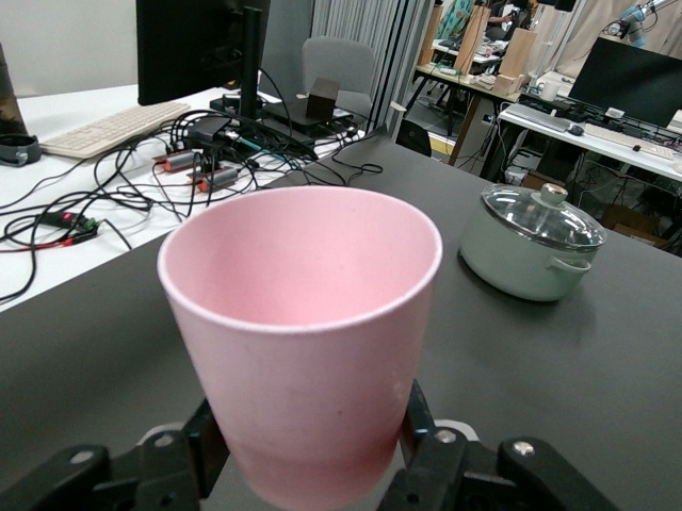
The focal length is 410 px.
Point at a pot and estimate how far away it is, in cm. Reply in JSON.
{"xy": [529, 242], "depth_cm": 70.8}
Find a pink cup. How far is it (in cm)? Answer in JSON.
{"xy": [299, 287], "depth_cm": 14.5}
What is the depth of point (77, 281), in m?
0.596
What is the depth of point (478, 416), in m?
0.552
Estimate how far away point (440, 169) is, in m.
1.257
